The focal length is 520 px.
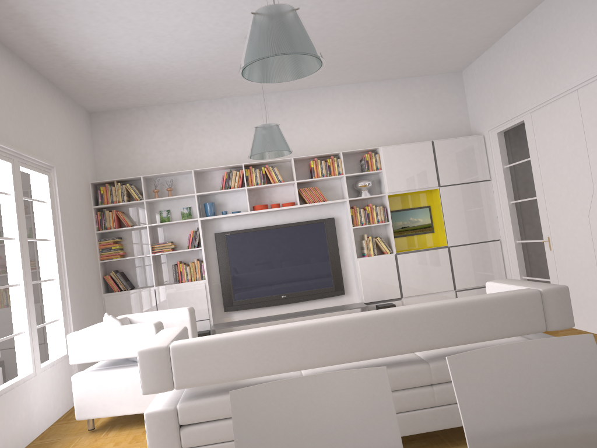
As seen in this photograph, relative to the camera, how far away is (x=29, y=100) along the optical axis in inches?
203

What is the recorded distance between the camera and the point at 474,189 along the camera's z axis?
7107mm

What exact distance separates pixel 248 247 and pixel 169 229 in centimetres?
111

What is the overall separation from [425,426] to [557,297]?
1.12 m

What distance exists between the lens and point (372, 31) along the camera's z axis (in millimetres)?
5639

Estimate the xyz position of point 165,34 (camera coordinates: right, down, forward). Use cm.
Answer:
(-129, -173, 501)

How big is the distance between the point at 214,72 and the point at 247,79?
360cm

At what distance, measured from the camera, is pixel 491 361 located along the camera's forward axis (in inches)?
62.9

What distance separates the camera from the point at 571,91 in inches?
203

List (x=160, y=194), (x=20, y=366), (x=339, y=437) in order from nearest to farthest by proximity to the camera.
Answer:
(x=339, y=437), (x=20, y=366), (x=160, y=194)

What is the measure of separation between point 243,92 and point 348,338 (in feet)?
16.1

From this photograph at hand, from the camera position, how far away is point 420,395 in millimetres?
3054

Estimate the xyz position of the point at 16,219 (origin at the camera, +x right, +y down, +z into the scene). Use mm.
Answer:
(-2488, 57, 4552)

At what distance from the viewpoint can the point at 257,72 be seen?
2890 millimetres

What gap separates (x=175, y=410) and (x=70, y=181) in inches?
155

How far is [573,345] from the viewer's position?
5.28 ft

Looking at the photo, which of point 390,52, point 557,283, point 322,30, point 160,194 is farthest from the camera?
point 160,194

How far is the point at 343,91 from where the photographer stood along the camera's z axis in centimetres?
746

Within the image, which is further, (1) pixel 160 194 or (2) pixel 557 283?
(1) pixel 160 194

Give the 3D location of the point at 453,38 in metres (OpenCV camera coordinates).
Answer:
(1.85, -2.09, 6.17)

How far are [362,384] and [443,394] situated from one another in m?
1.75

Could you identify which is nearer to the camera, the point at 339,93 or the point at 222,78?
the point at 222,78

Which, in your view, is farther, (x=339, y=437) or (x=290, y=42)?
(x=290, y=42)
